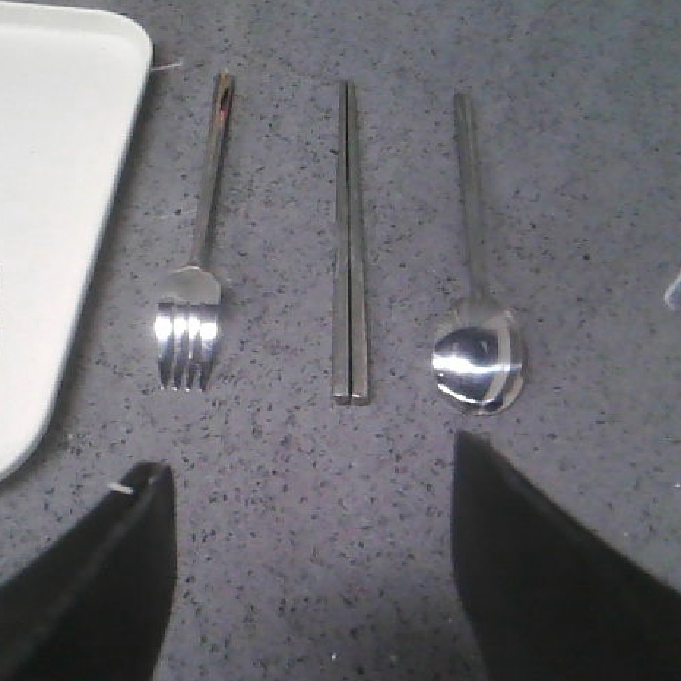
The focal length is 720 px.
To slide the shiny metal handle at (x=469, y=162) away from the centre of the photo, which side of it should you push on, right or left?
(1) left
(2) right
1
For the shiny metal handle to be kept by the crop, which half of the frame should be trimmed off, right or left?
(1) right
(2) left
2
